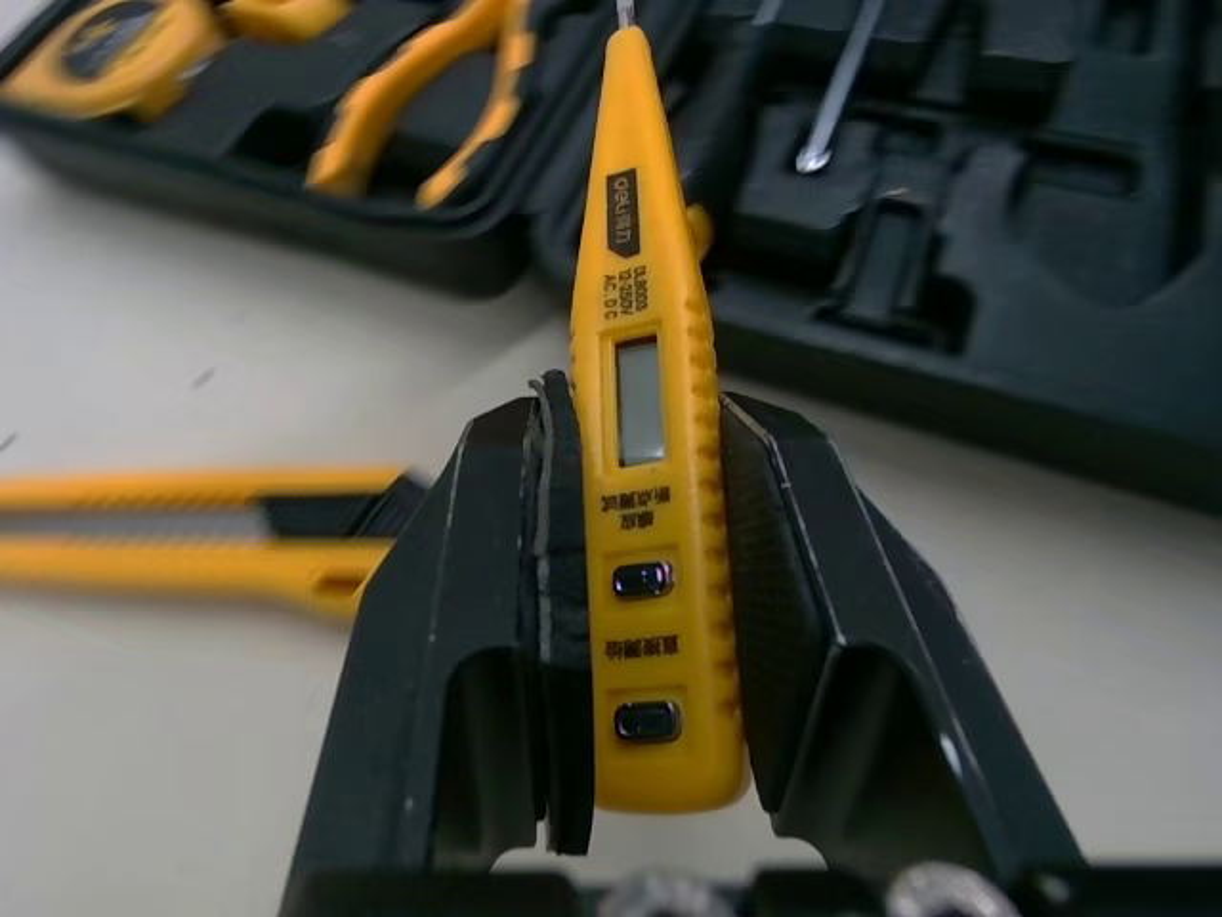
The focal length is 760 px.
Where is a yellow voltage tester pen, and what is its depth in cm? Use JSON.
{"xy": [642, 476], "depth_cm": 7.8}
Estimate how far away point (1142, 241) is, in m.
0.15
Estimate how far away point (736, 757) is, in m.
0.07
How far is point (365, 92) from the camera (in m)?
0.19
